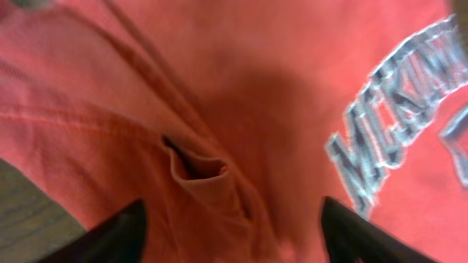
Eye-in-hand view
tool tip to the T-shirt near x=228, y=109, distance please
Reply in plain English.
=> Distance from the claw tips to the T-shirt near x=228, y=109 is estimated at 5.3 cm.
